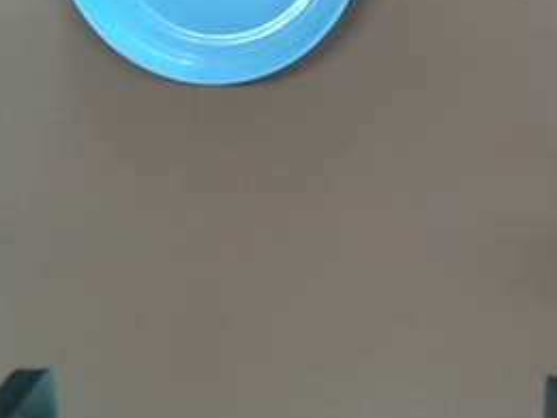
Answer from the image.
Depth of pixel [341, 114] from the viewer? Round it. 0.56 m.
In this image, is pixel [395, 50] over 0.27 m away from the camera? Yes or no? Yes.
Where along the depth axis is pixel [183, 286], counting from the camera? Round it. 0.61 m.
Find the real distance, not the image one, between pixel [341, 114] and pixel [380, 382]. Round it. 0.20 m.
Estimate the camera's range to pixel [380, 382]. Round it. 0.62 m.
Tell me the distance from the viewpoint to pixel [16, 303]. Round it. 0.63 m.
